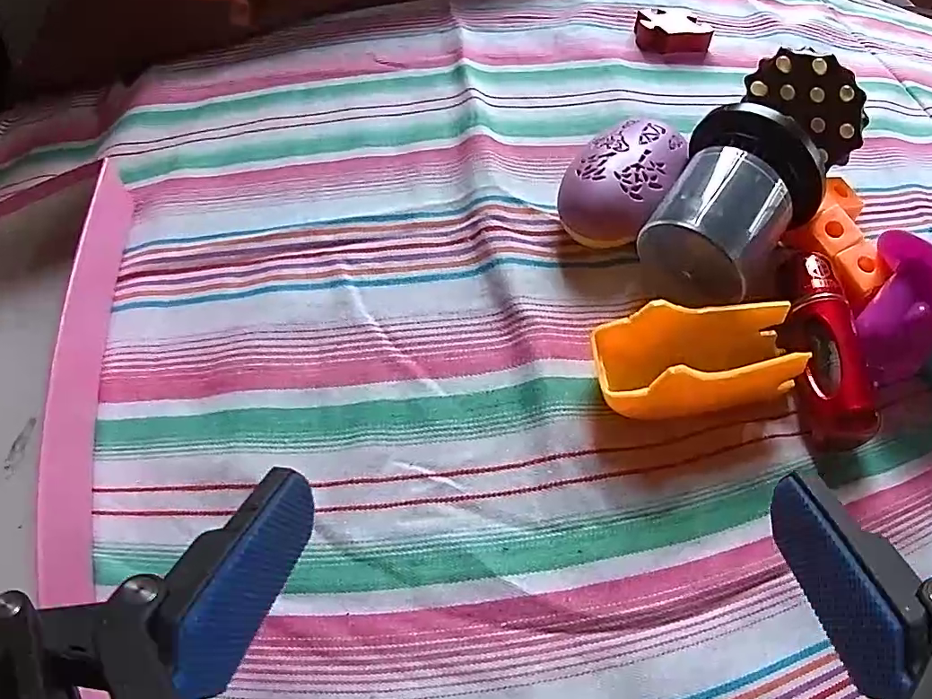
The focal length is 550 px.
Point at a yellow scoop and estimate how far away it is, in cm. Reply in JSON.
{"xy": [690, 357], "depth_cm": 16.2}
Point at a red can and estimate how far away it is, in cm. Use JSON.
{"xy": [829, 353], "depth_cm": 16.5}
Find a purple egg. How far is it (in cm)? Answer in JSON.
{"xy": [618, 191], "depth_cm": 19.0}
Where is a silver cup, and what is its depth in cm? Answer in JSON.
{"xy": [726, 222], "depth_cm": 16.8}
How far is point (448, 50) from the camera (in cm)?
27.8
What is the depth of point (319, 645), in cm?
11.7
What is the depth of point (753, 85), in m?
0.229
